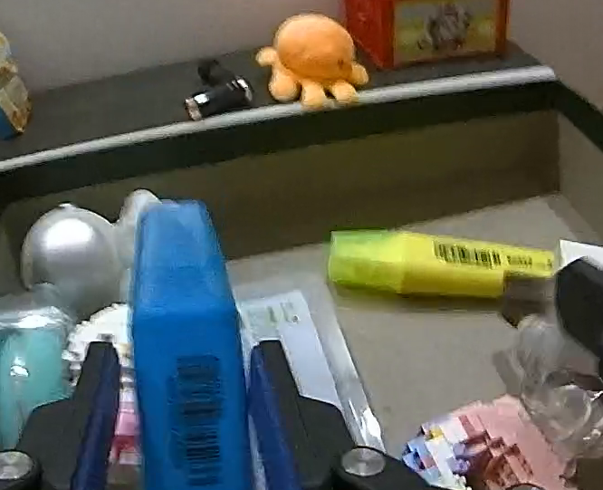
Prompt: i need the depth for the spot at pixel 22,14
(Unit: centimetres) Answer in a sentence.
Response: The spot at pixel 22,14 lies at roughly 97.3cm from the camera.

Prompt: Judging by depth only, is the spot at pixel 458,480 nearer to the viewer than the spot at pixel 9,11?
Response: yes

Prompt: Order the spot at pixel 576,198 and the spot at pixel 236,10 by distance to the camera: which is closest? Answer in a sentence.
Response: Of the spot at pixel 576,198 and the spot at pixel 236,10, the shallower in depth is the spot at pixel 576,198.

Prompt: How far is the spot at pixel 504,482 from me, looking through this camera? (Unit: centimetres) Answer in a sentence.
Response: The photo places the spot at pixel 504,482 at a depth of 13.9cm.

Prompt: Report the depth value at the spot at pixel 215,194. (Unit: centimetres) Answer in a sentence.
Response: From the lens, the spot at pixel 215,194 is about 23.5cm away.

